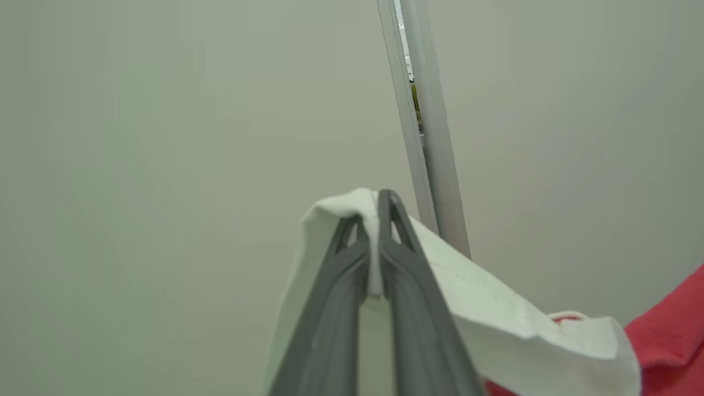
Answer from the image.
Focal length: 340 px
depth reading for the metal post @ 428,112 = 0.506 m.
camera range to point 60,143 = 0.391 m.
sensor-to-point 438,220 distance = 0.521 m.
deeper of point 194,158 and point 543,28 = Point 543,28.
